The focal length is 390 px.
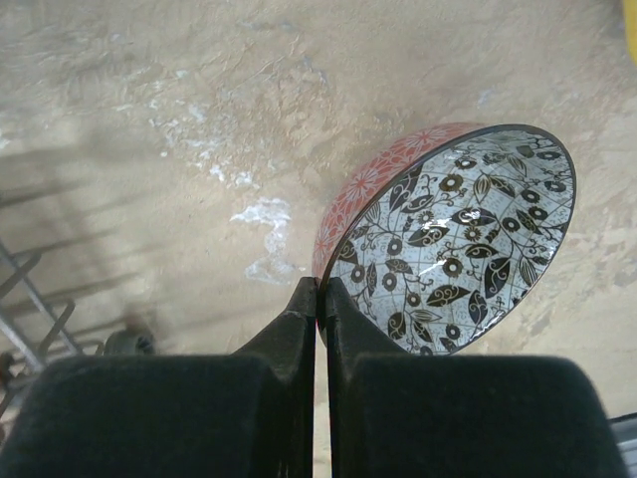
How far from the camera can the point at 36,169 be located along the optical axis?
0.640 feet

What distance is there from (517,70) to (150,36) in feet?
0.597

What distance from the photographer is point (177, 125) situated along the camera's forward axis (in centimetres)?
19.4

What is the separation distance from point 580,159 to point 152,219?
0.830 ft

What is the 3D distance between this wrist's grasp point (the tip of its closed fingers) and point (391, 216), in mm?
55

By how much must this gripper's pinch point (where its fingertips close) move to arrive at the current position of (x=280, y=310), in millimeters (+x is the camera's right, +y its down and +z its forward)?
(-28, 27, 106)

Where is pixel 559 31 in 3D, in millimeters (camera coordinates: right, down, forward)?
(119, -108, 196)

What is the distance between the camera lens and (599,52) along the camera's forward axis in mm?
204

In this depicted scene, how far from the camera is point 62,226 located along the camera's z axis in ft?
0.691

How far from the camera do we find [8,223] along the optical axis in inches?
8.11

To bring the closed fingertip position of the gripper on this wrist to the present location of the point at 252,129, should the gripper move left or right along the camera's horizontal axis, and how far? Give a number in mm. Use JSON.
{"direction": "left", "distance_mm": 36}

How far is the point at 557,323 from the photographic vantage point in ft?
0.971

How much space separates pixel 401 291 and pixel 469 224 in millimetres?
47

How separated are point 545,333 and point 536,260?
5.82 inches

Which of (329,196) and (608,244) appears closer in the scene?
(329,196)

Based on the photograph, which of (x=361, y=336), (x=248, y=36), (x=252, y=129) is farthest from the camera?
(x=252, y=129)

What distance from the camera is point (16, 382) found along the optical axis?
0.685ft

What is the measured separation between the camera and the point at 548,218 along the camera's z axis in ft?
0.581

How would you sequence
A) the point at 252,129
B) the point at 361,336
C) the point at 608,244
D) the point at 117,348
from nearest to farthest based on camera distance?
1. the point at 361,336
2. the point at 252,129
3. the point at 117,348
4. the point at 608,244

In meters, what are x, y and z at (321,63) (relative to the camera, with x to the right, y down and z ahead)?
(-0.002, -0.088, 0.189)

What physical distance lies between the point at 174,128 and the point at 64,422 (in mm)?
187

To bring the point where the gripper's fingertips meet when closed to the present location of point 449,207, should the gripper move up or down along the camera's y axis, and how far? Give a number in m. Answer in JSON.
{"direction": "up", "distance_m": 0.034}

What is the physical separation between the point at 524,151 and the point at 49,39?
0.210m

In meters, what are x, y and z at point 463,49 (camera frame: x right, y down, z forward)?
(0.069, -0.098, 0.195)

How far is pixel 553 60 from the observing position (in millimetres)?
203

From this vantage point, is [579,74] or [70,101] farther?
[579,74]

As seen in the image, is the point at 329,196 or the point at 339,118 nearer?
the point at 339,118
